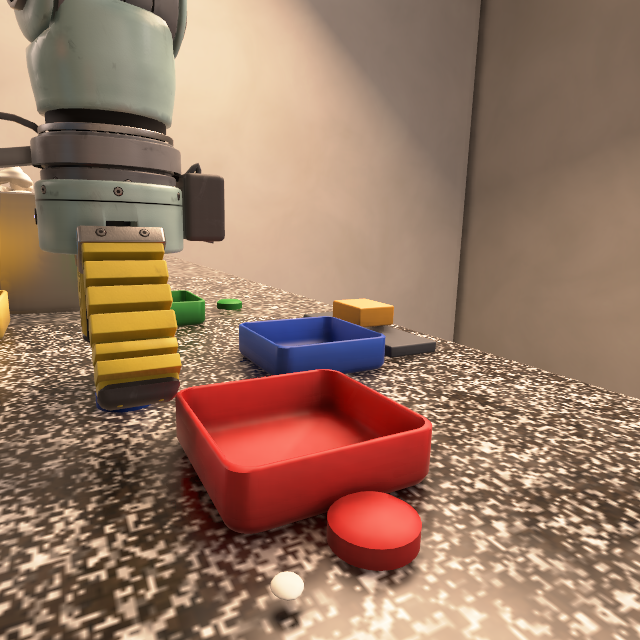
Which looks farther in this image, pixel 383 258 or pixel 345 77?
pixel 383 258

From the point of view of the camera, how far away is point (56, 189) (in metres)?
0.213

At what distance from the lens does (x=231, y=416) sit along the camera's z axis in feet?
0.792

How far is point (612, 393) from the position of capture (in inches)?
12.42

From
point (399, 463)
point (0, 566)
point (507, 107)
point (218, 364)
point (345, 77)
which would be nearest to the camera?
point (0, 566)

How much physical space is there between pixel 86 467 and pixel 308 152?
178.9 centimetres

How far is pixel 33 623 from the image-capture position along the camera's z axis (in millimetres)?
124

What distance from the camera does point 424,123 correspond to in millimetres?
2080

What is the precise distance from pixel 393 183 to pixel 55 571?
2.070m

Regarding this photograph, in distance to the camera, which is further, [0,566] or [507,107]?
[507,107]

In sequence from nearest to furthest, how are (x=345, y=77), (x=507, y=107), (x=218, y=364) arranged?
(x=218, y=364)
(x=345, y=77)
(x=507, y=107)

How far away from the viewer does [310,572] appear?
145 mm

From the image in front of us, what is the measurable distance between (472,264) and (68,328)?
2.090 metres

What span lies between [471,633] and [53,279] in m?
0.542

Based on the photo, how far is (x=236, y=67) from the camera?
5.419 feet

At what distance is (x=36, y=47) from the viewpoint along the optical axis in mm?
205

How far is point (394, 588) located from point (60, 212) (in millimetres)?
205

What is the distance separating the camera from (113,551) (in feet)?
0.498

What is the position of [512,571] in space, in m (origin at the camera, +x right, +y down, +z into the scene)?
(0.060, 0.079, 0.147)

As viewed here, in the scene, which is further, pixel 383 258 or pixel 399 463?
pixel 383 258

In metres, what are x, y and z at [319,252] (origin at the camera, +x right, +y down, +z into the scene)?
(-0.002, -0.279, 1.944)

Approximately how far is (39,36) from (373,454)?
22.5cm

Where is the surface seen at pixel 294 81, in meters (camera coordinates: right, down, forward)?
(-0.096, -0.893, 1.761)
